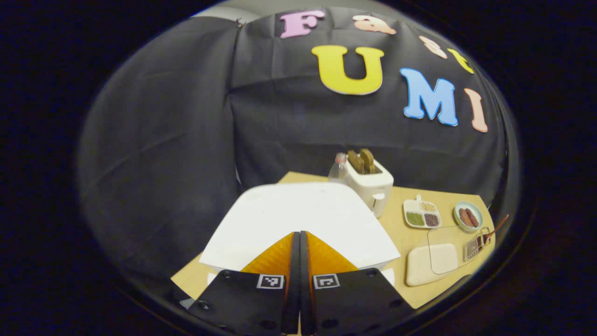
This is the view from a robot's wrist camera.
- depth reading for the rice cooker seen at (298, 219): 21.9 cm.
- the surface at (295, 199) distance from viewpoint: 27.4 cm.
- nearer item, the surface at (301, 233) vs the surface at (338, 138): The surface at (301, 233).
- further back: the surface at (292, 268) or the surface at (186, 160): The surface at (186, 160).
- range the surface at (301, 233) to the rice cooker seen at (298, 219): 7.4 cm.
- camera range to the surface at (310, 59): 55.3 cm.
- camera-to-surface at (185, 232) distance: 56.7 cm.
